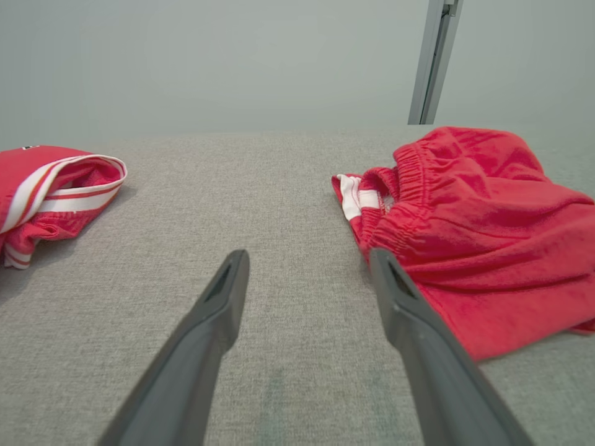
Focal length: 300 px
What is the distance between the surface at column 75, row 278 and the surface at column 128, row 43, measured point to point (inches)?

~22 inches

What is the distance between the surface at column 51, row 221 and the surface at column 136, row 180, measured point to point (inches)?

~4 inches

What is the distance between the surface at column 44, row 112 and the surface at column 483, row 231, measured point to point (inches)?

~33 inches

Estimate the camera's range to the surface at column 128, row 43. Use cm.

~59 centimetres

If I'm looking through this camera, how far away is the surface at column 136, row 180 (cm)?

~30 centimetres

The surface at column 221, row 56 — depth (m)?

~0.60 metres

